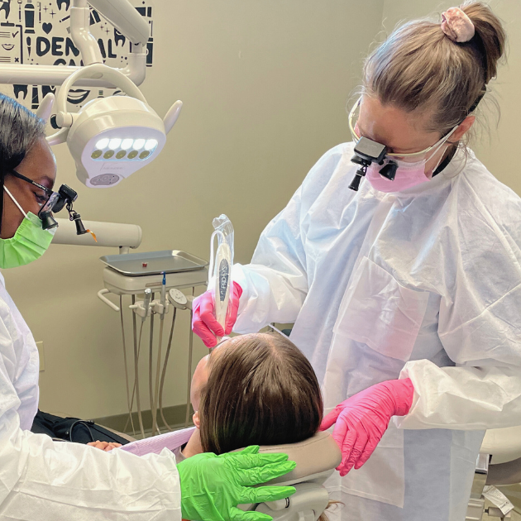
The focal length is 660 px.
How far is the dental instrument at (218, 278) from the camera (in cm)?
132.4
